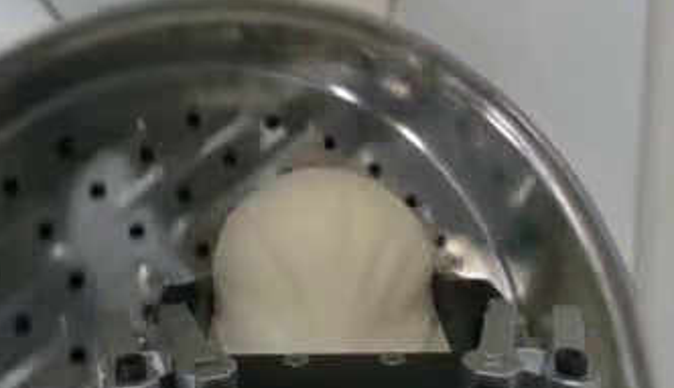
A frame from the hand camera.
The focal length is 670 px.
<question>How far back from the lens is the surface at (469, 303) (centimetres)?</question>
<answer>20.8 cm</answer>
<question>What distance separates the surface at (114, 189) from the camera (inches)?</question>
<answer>10.6 in</answer>
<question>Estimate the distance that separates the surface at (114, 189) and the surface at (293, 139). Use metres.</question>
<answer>0.077 m</answer>
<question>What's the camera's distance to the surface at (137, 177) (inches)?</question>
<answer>10.7 in</answer>
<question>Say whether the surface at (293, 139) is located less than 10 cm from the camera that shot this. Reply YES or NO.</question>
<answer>NO</answer>
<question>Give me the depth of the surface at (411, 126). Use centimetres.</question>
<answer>28.0 cm</answer>
